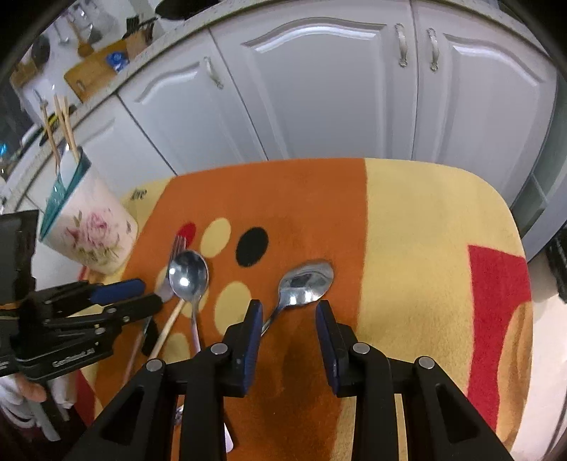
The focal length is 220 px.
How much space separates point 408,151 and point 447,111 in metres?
0.17

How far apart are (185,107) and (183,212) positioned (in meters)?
0.53

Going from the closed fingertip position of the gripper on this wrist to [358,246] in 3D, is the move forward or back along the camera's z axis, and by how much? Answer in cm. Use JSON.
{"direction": "forward", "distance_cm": 2.7}

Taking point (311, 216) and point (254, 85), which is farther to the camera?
point (254, 85)

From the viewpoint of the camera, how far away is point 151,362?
2.55 inches

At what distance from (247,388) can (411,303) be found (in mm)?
114

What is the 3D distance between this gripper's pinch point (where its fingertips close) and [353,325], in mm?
44

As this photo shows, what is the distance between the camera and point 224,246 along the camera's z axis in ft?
0.63

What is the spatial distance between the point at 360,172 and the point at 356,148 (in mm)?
430

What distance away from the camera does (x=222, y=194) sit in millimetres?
229

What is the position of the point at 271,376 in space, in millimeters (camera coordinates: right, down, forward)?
(-9, 82, 128)

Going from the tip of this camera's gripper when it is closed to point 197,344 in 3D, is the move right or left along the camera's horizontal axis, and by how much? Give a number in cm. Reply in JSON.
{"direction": "left", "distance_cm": 7.0}

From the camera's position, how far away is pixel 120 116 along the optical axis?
1.655 ft

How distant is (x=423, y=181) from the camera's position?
16.7cm

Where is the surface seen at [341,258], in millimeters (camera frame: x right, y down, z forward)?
(40, 5, 156)

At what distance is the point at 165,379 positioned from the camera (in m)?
0.06

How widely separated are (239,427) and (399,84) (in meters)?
0.61

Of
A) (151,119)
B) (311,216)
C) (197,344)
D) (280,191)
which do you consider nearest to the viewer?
(197,344)

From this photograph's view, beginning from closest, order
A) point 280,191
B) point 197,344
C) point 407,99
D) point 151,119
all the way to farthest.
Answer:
point 197,344 → point 280,191 → point 407,99 → point 151,119

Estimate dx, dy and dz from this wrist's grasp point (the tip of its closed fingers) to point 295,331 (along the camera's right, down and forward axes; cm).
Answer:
(0.5, 1.6, 1.0)

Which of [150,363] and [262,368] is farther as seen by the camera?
[262,368]

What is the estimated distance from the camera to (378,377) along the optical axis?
61mm

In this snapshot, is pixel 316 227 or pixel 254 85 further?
pixel 254 85

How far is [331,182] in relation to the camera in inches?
7.64

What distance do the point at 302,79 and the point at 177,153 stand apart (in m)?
0.57

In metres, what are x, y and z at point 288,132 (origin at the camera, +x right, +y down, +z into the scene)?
(0.008, -0.338, 0.558)

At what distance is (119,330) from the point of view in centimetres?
12.2
